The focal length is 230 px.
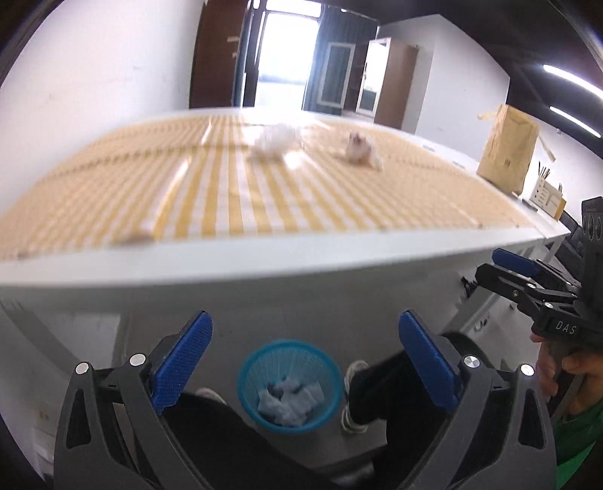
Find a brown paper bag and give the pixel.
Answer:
(507, 151)

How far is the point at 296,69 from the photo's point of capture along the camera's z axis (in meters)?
2.827

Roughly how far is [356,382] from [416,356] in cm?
64.1

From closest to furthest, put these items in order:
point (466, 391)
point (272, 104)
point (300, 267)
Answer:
point (466, 391) → point (300, 267) → point (272, 104)

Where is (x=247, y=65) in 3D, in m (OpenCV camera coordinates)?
(-0.817, -2.667, 2.498)

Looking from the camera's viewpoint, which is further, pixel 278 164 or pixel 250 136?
pixel 250 136

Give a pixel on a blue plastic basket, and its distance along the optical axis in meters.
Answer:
(251,381), 0.584 meters

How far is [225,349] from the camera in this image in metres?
0.796

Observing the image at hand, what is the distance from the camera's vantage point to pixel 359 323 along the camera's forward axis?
986 millimetres

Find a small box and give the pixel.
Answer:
(547, 196)

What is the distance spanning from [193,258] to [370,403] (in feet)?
1.921

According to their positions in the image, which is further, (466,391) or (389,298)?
(389,298)

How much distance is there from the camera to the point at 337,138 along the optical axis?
0.541 meters

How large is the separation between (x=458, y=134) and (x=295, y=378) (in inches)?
126.95

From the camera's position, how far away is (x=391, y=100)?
85.03 inches

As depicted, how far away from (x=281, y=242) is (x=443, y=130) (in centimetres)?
305.2

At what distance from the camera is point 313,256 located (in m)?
0.156

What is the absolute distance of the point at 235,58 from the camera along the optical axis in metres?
1.646

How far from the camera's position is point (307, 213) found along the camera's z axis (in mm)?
201

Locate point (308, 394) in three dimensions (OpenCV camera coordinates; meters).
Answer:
(0.013, 0.439, 0.607)
